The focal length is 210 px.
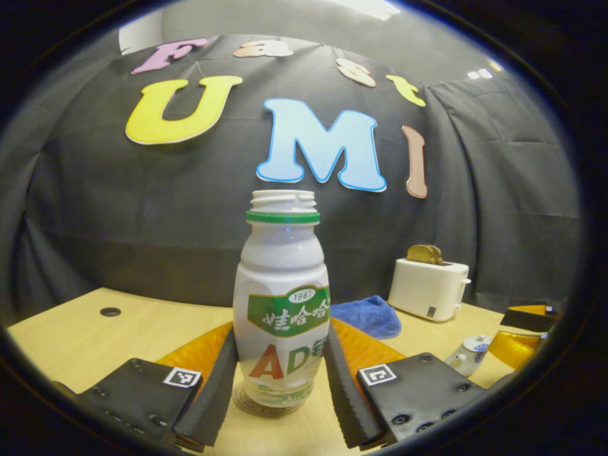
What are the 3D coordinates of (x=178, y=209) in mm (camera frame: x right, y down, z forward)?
(-292, -50, 402)

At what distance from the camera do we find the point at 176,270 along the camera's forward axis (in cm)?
40.6

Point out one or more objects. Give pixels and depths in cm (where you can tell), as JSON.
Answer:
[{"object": "bottle", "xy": [281, 303], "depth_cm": 8.3}, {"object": "coaster", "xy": [265, 405]}]

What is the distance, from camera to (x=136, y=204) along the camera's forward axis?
0.37 meters

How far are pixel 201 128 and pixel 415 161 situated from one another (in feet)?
2.21

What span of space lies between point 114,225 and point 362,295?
72.5 centimetres

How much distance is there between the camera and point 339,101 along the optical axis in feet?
1.69

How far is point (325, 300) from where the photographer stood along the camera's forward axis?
9.7 cm

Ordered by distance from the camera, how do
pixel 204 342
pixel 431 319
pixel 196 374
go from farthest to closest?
pixel 431 319, pixel 204 342, pixel 196 374

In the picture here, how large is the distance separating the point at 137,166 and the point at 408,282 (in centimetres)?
80.8

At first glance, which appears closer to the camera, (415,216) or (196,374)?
(196,374)

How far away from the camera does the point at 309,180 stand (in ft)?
1.56

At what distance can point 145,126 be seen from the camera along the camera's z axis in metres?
0.36

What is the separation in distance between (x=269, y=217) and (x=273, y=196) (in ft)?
0.04

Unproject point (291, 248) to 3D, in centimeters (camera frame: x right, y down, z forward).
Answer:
(-0.6, 1.0, 8.9)

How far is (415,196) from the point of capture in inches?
22.94

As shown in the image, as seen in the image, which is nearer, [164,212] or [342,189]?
[164,212]

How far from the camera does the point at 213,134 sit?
420 millimetres
